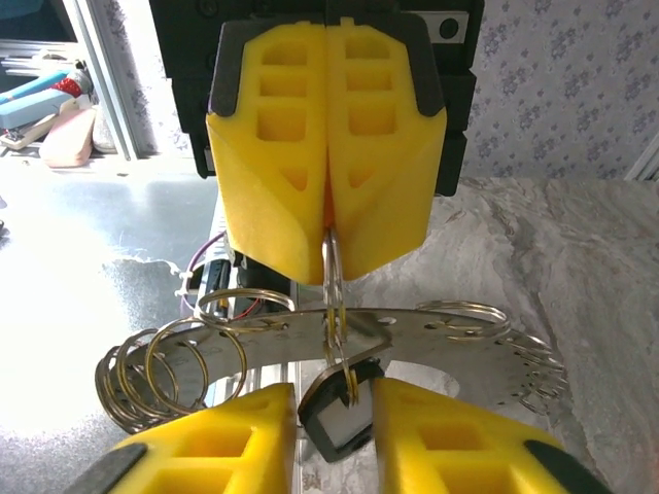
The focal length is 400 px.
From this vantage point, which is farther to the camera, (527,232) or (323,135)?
(527,232)

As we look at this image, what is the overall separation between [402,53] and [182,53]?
6.9cm

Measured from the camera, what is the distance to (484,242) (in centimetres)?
63.0

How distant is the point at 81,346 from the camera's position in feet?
1.516

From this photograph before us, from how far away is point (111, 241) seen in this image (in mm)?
580

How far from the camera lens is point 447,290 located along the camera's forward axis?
0.556m

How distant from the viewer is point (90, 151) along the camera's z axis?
0.714 m

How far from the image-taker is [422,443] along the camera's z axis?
0.219ft

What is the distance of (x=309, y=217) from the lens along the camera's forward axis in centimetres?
7.2

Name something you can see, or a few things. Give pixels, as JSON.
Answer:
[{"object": "key", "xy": [335, 420]}, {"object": "keyring", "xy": [332, 298]}, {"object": "metal strip", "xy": [432, 351]}]

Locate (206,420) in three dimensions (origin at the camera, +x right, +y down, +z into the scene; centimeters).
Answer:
(-2.3, 3.2, 7.3)

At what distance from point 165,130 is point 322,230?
73.4cm

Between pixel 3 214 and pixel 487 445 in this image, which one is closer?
pixel 487 445

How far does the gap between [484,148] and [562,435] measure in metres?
0.533

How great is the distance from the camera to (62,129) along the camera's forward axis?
2.371ft

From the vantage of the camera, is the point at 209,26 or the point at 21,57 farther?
the point at 21,57

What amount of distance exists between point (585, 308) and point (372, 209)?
23.32 inches

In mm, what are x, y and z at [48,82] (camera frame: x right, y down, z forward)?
(-577, -337, 815)
